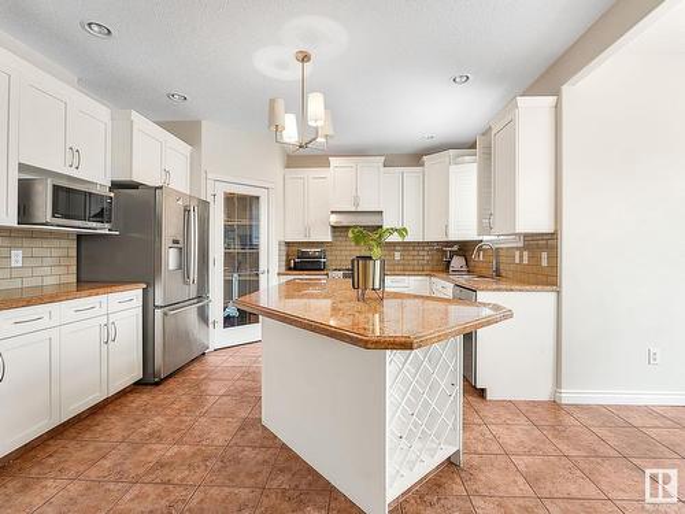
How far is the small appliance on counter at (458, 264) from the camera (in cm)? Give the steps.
Edge pixels: (448, 268), (468, 268)
Real size ~ 27.2 cm
Size in the image = 468 - 448 = 20 px
Focal length ~ 360 px
Distance = focal length * real size / size in the image = 360 * 27.2 / 20 = 489.6 cm
